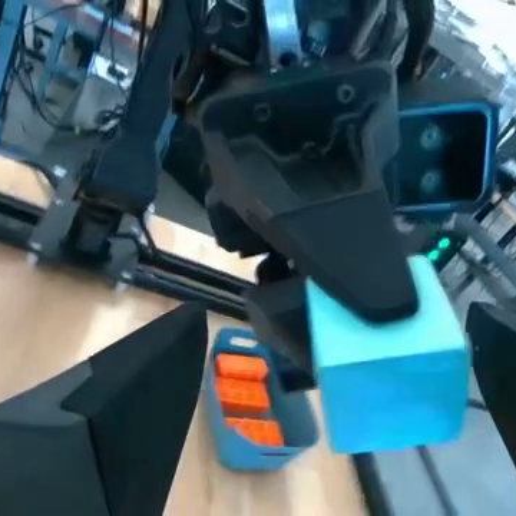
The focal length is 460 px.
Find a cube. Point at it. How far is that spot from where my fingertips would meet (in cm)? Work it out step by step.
Where the fingertips would meet: at (332, 333), depth ≈ 10.9 cm
Cube: at (389, 364), depth ≈ 9.6 cm
Forward = object depth - fingertip depth = 9.6 - 10.9 = -1.3 cm
Right of the fingertips ≈ 1.1 cm
Down from the fingertips ≈ 0.5 cm
Straight-line distance = √(forward² + right² + down²) = √((-1.3)² + 1.1² + 0.5²) = 1.8 cm
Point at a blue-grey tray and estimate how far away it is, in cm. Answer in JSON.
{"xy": [263, 453], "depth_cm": 45.0}
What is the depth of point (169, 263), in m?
0.652
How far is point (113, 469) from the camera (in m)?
0.069
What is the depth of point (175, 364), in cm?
9.1
